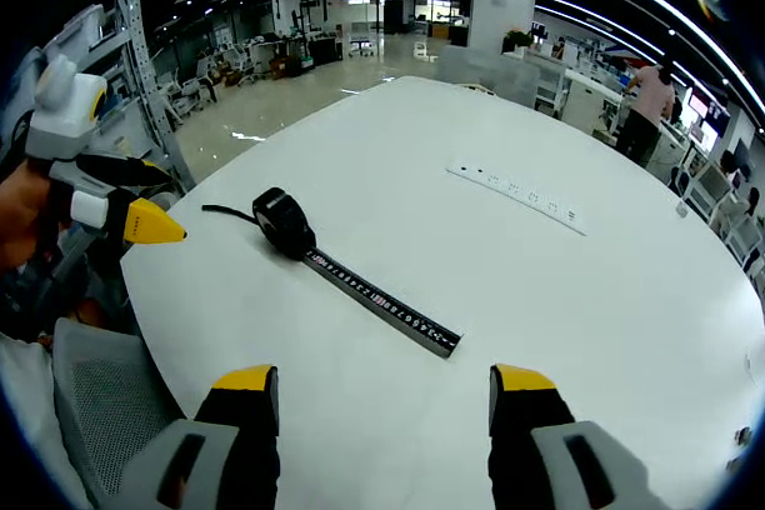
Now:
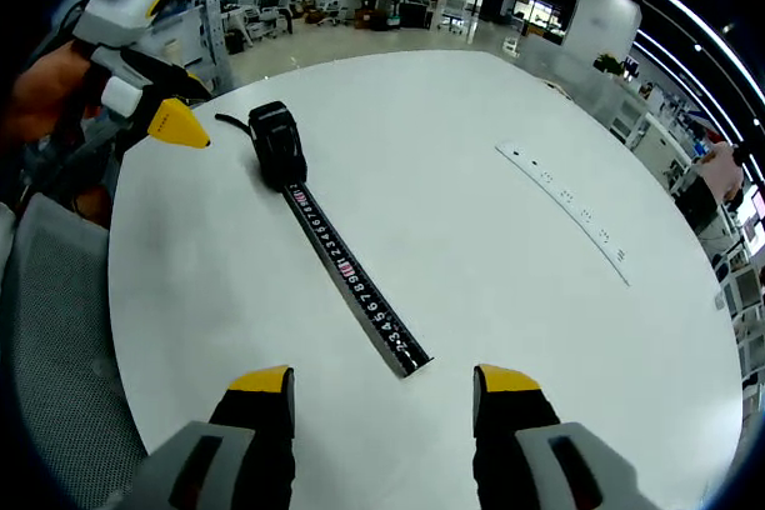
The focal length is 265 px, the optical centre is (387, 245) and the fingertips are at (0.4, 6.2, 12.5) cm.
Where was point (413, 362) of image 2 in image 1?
[450, 343]
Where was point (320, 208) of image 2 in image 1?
[339, 263]
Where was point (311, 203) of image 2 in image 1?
[330, 261]
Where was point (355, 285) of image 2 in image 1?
[390, 309]
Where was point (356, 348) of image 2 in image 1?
[403, 351]
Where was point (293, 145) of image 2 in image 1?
[302, 223]
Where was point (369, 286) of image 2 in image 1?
[400, 306]
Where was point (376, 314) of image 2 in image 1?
[413, 322]
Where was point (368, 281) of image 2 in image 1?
[398, 303]
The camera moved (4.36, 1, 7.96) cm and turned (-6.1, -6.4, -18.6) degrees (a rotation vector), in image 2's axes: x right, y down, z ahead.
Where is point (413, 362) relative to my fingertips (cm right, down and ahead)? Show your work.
Same point in image 1: (450, 343)
Lens distortion: small
Without the rotation = (450, 343) rotated by (6.1, 6.4, 18.6) degrees = (449, 334)
Shift in x = 449 − 413 = 36 px
Pixels from centre = 449 − 387 = 62 px
Depth = (focal length × move right − pixels from centre × move ahead) ÷ shift = (265 × 4.36 − 62 × 7.96) ÷ 36 = (1155.4 − 493.52) ÷ 36 = 661.88 ÷ 36 = 18.4 cm
Right of the camera ≈ 2.0 cm
Down from the camera ≈ 8.7 cm
Offset = (right, down, depth) − fingertips = (2.0, 8.7, 18.4) − (0.4, 6.2, 12.5) = (1.6, 2.5, 5.9) cm
Is that point where the fingertips would close? no
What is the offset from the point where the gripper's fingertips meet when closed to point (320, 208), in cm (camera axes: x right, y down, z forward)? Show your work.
Same point in image 1: (339, 263)
Lens distortion: small
Without the rotation = (339, 263) rotated by (6.1, 6.4, 18.6) degrees = (370, 224)
Shift in x = 370 − 320 = 50 px
Pixels from centre = 370 − 387 = -17 px
Depth = (focal length × move right − pixels from centre × move ahead) ÷ shift = (265 × 4.36 − (-17) × 7.96) ÷ 50 = (1155.4 − (-135.32)) ÷ 50 = 1290.72 ÷ 50 = 25.8 cm
Right of the camera ≈ -6.6 cm
Down from the camera ≈ -3.8 cm
Offset = (right, down, depth) − fingertips = (-6.6, -3.8, 25.8) − (0.4, 6.2, 12.5) = (-7.0, -10.0, 13.3) cm
Is that point where the fingertips would close? no
